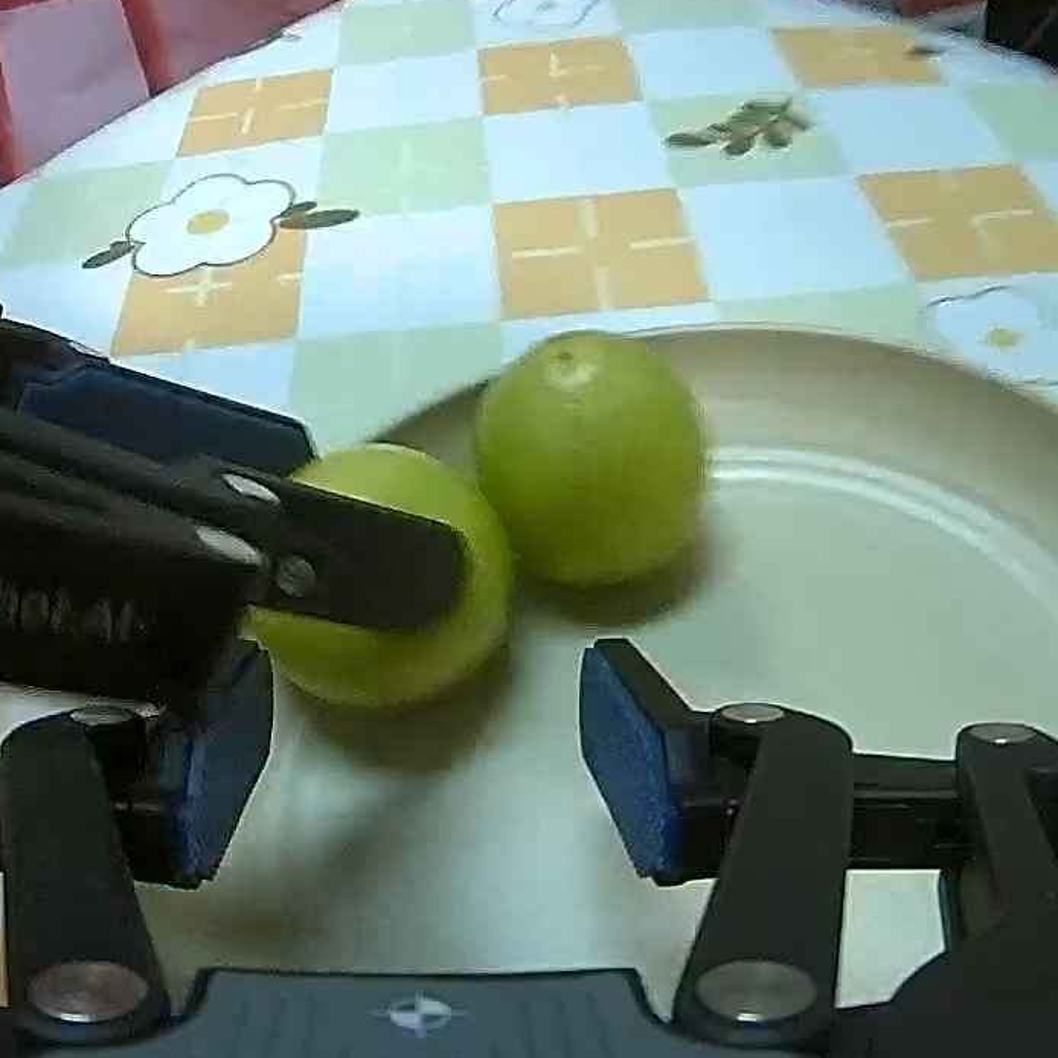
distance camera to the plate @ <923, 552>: 20.3 centimeters
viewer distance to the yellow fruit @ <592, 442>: 19.7 centimeters
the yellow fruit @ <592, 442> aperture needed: 4.1 centimeters
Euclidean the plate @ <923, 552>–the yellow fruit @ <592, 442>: 7.1 centimeters
